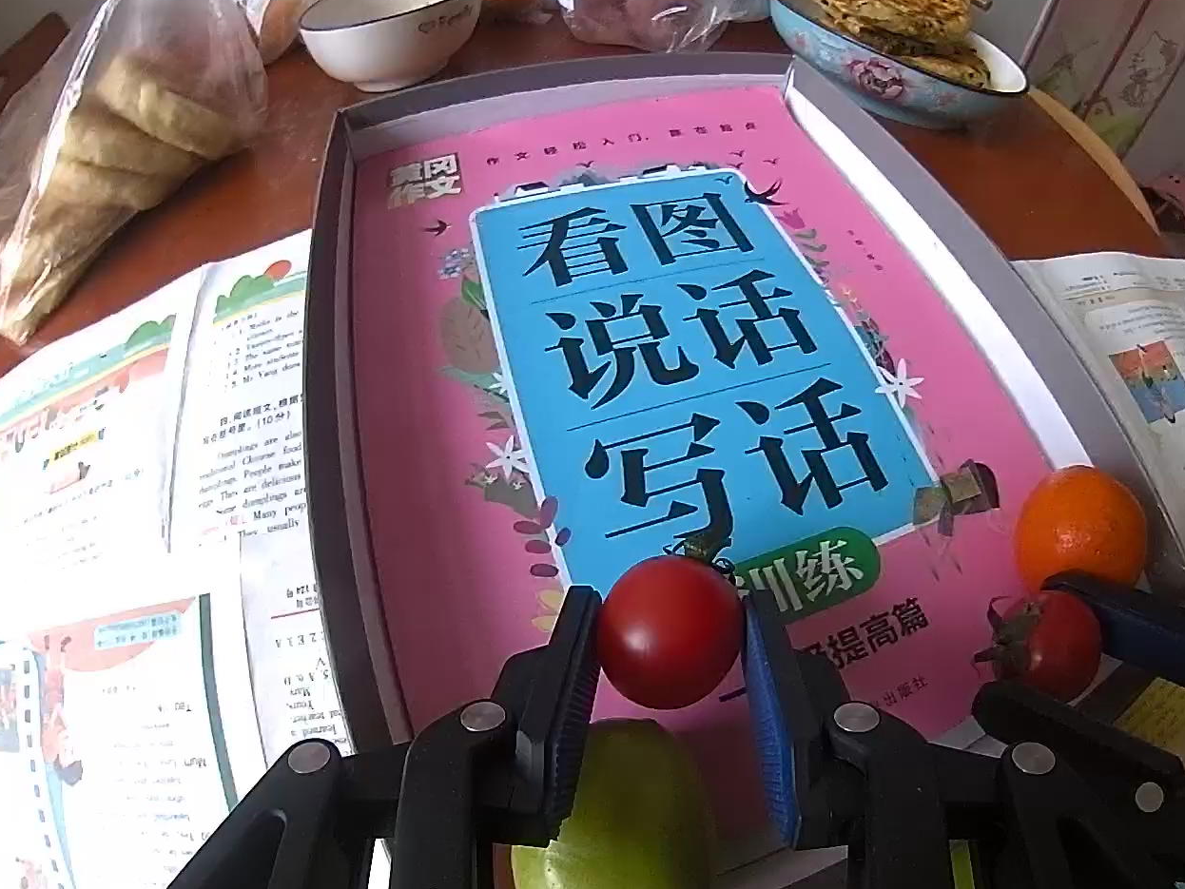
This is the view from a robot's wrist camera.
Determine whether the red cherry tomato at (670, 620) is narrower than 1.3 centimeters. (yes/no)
no
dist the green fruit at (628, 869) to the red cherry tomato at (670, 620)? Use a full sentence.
Measured in 3D, the distance from the green fruit at (628, 869) to the red cherry tomato at (670, 620) is 4.6 centimeters.
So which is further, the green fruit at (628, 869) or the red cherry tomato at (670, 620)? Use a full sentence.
Out of the green fruit at (628, 869) and the red cherry tomato at (670, 620), the one further from the camera is the red cherry tomato.
